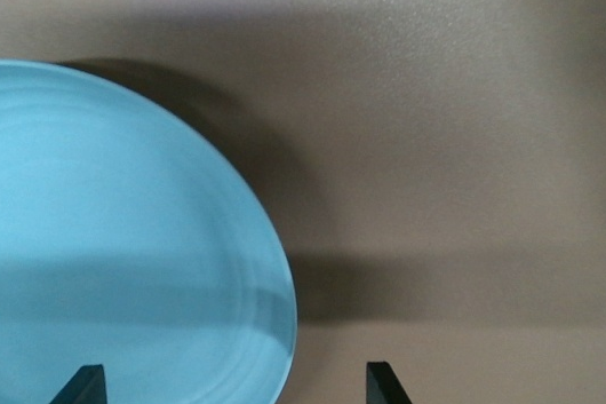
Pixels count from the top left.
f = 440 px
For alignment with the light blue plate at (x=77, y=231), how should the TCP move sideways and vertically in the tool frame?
Left by 7.3 centimeters and up by 4.5 centimeters
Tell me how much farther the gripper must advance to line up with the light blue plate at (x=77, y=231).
3.7 centimeters
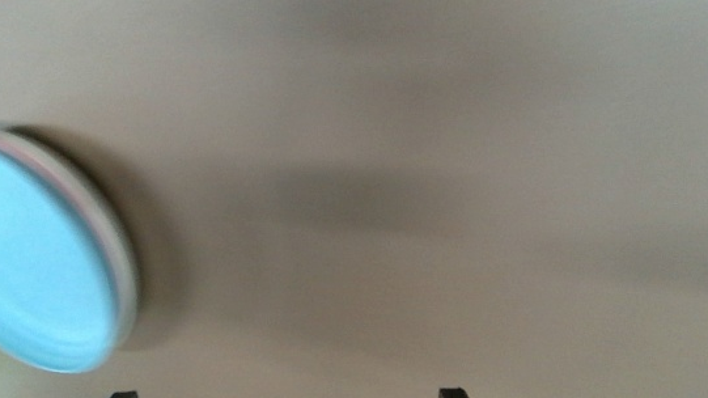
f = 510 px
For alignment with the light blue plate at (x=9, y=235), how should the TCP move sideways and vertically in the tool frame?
Left by 22.6 centimeters and up by 1.7 centimeters
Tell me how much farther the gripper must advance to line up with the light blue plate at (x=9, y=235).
22.2 centimeters
